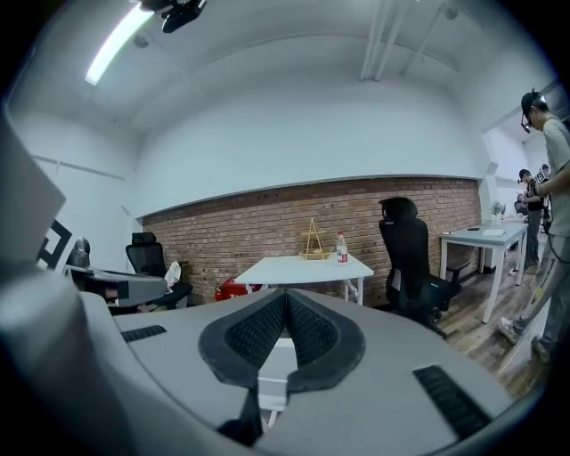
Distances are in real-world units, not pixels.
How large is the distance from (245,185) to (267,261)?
0.74 meters

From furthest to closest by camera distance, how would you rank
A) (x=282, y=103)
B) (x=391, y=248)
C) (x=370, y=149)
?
1. (x=282, y=103)
2. (x=370, y=149)
3. (x=391, y=248)

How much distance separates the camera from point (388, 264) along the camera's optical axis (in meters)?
1.15

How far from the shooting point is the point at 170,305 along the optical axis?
1146 mm

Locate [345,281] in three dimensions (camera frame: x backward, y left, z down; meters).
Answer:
(-1.096, -0.526, 0.520)

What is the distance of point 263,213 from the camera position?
53.47 inches

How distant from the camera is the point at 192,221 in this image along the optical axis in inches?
59.17

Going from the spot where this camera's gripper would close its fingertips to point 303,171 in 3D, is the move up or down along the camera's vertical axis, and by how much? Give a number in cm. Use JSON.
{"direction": "up", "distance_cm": 52.4}

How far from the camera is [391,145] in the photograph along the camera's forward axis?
1.04 m

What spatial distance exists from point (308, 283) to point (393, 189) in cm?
129.5

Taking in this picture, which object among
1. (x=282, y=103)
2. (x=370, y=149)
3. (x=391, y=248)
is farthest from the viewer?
(x=282, y=103)

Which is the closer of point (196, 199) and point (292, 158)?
point (292, 158)

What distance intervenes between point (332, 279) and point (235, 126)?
5.650ft

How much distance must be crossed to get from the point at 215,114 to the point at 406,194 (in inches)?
96.10

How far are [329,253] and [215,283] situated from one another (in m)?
1.34

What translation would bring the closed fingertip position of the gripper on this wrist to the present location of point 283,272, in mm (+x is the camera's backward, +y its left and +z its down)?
(-731, 8, 258)

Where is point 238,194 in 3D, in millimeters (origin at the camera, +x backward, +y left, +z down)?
(-1407, 519, -316)

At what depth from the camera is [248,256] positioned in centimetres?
137.0

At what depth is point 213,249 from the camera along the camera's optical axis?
1444 mm

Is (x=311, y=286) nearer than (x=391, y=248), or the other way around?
(x=391, y=248)

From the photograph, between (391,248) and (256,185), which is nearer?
(391,248)

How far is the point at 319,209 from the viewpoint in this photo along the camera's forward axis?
127.1cm

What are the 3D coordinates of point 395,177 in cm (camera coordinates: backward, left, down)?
(-114.8, -114.9, -48.1)

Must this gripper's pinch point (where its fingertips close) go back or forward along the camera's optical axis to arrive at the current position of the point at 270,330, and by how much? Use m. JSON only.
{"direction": "back", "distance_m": 0.021}

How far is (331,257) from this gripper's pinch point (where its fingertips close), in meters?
1.02

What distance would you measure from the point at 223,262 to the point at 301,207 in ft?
3.45

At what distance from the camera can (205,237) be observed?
146.6cm
